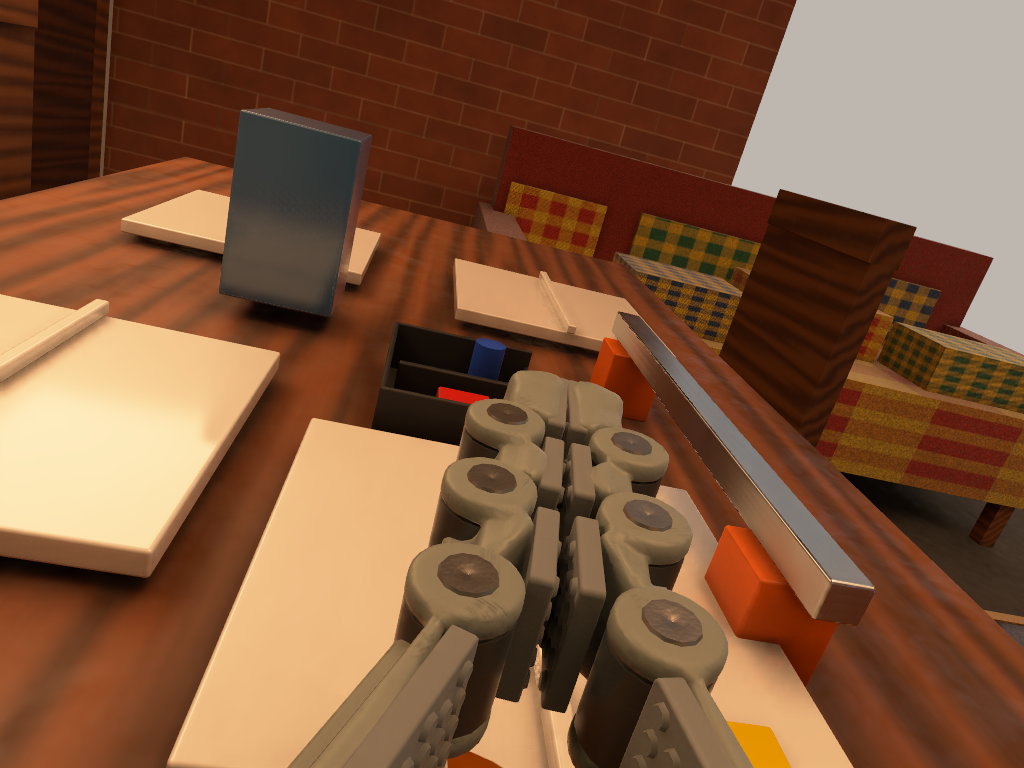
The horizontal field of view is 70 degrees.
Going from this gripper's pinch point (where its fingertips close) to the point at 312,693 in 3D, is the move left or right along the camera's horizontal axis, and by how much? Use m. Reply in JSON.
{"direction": "left", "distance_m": 0.081}

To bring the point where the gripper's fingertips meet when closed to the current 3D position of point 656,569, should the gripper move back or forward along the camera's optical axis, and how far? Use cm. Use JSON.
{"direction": "back", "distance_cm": 4.1}

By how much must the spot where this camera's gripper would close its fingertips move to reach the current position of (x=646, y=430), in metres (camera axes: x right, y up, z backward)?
(0.115, -0.028, -0.516)

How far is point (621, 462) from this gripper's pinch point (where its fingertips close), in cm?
2.3

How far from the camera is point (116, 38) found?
2.897m

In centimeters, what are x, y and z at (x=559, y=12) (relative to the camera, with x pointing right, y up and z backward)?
(19.6, 153.5, -299.5)

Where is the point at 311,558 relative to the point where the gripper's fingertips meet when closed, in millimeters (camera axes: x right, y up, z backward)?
(-101, -65, -183)

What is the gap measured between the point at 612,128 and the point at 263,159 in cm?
281.1

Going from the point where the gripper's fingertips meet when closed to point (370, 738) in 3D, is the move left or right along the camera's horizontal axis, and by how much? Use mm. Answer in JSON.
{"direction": "left", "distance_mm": 22}

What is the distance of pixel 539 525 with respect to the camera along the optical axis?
10.5cm

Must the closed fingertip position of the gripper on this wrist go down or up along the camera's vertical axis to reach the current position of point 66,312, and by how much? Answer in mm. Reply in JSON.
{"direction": "up", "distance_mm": 66}

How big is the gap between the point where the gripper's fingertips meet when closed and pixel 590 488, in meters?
0.031

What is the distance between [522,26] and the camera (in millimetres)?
3003

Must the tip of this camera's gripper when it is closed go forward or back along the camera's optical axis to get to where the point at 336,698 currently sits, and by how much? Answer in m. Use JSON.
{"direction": "forward", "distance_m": 0.114}

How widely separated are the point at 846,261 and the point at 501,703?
50.95 inches

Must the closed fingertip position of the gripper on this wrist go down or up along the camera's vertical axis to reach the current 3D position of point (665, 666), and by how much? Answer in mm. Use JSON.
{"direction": "down", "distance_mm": 18}

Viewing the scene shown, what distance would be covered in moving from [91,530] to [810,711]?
0.325 meters

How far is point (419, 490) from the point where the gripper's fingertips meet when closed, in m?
0.275

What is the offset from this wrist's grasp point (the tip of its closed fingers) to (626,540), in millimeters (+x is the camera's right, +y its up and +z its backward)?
(8, -8, 42)

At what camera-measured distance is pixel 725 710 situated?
30.9cm
